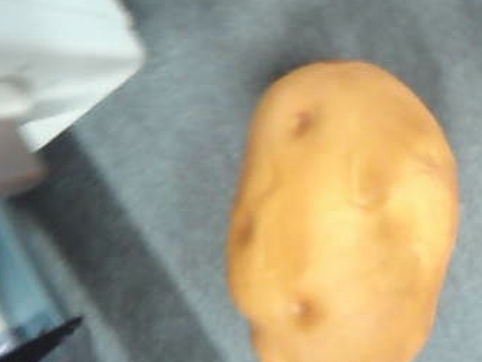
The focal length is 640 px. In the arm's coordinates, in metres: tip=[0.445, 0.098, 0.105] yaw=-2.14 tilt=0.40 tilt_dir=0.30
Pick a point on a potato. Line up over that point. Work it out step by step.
Potato: at (342, 224)
Where the gripper would land: (352, 296)
Offset right in the picture ≈ -0.002 m
Offset up in the picture ≈ 0.019 m
Picture right, in the arm's axes = (cos(yaw), sin(yaw)) = (cos(-2.14), sin(-2.14)) = (-0.539, -0.842)
Picture up, in the arm's axes = (-sin(yaw), cos(yaw)) = (0.842, -0.539)
Move = offset right × picture right + offset up × picture up = -0.002 × (-0.539, -0.842) + 0.019 × (0.842, -0.539) = (0.017, -0.009) m
Target = tip + move = (0.445, 0.098) + (0.017, -0.009) = (0.462, 0.089) m
Distance to move = √(0.017² + (-0.009)²) = 0.019 m
Lined up before moving (within 0.02 m)? 0.019 < 0.02, so yes
